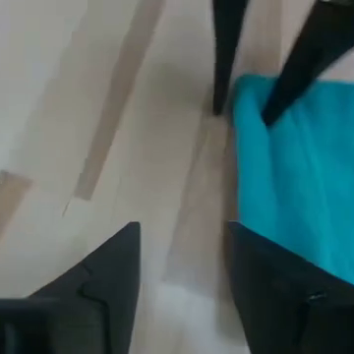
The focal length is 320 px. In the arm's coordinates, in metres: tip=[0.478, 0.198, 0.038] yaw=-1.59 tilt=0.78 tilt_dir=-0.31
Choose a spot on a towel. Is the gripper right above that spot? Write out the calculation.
Towel: pixel (328, 186)
Where the gripper would land: (143, 254)
Gap right in the image: about 0.115 m
Gap up in the image: about 0.045 m
Image right, in the arm's axes = (cos(yaw), sin(yaw)) = (cos(-1.59), sin(-1.59)) = (-0.019, -1.000)
Image up, in the arm's axes = (-sin(yaw), cos(yaw)) = (1.000, -0.019)
Move = gap right * image right + gap up * image up = 0.115 * (-0.019, -1.000) + 0.045 * (1.000, -0.019) = (0.043, -0.116) m
Target = tip + move = (0.478, 0.198) + (0.043, -0.116) = (0.521, 0.082) m
Distance to move = sqrt(0.043^2 + (-0.116)^2) = 0.124 m
Lined up (within 0.02 m)? 0.124 >= 0.02, so no
